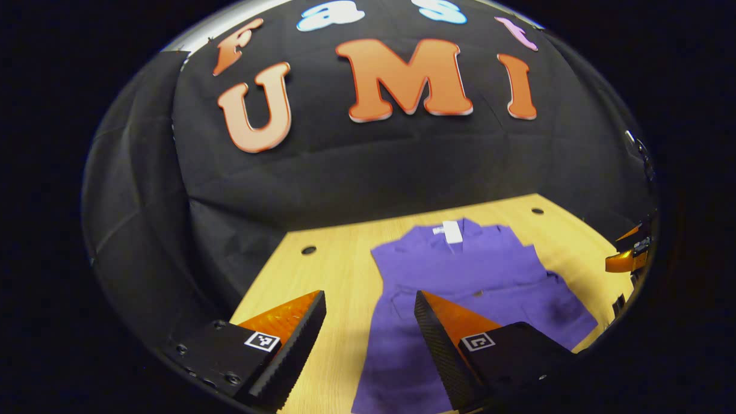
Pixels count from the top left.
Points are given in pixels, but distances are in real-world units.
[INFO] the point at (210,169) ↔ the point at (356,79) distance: 66.6 cm
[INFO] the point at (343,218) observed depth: 77.5 cm
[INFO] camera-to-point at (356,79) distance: 46.4 cm
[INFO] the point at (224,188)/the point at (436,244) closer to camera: the point at (436,244)
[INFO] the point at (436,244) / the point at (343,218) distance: 39.6 cm
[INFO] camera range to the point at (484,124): 54.4 cm
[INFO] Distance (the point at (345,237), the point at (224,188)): 55.3 cm
